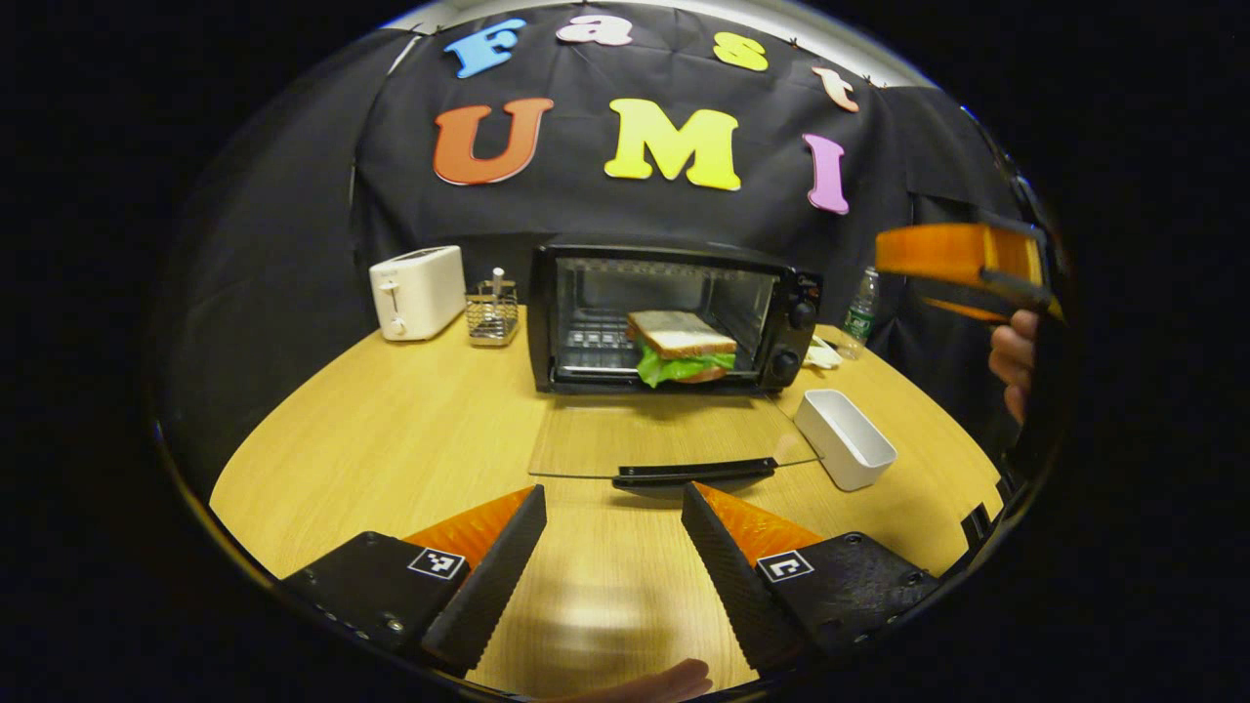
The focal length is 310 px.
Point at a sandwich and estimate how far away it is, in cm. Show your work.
Location: (687, 350)
Edge pixels: (639, 350), (733, 340)
Span in the image = sqrt((733 - 639)^2 + (350 - 340)^2) = 95 px
Real span: about 10.6 cm
Distance from the camera = focal length * real span / span in the image = 310 * 10.6 / 95 = 34.6 cm
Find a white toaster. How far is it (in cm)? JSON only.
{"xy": [414, 279], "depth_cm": 39.8}
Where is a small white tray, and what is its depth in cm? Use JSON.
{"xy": [844, 421], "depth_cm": 28.5}
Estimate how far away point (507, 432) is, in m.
0.29
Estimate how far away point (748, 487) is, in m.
0.24
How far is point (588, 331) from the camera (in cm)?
43.9
